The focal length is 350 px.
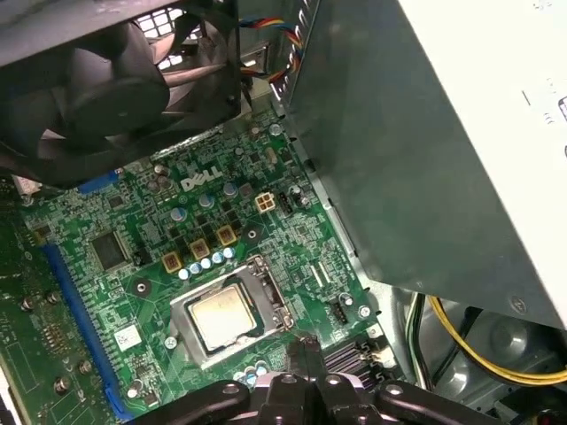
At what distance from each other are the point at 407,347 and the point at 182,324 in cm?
14.8

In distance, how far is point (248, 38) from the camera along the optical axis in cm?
18.2

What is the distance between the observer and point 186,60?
16.2 cm

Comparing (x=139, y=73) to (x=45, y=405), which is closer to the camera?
(x=139, y=73)

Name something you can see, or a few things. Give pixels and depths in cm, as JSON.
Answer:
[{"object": "cpu", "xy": [223, 315], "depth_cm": 21.3}]

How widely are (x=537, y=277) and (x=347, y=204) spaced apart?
126 millimetres

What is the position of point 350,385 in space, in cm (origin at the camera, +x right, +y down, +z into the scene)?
(2.0, 5.2, 10.7)

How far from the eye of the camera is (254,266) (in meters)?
0.222

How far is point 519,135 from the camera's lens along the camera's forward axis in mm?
94

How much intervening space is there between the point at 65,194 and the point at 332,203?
0.561 feet

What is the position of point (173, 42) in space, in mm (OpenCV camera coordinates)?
(-36, -57, 114)

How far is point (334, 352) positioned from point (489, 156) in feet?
0.547

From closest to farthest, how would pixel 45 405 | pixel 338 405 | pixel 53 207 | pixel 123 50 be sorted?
pixel 338 405
pixel 123 50
pixel 45 405
pixel 53 207

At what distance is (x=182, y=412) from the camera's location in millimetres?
90

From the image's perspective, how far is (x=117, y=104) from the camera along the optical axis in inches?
4.81

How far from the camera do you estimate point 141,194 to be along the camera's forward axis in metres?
0.221

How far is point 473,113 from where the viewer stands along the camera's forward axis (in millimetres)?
94

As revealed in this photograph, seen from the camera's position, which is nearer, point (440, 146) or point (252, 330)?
point (440, 146)
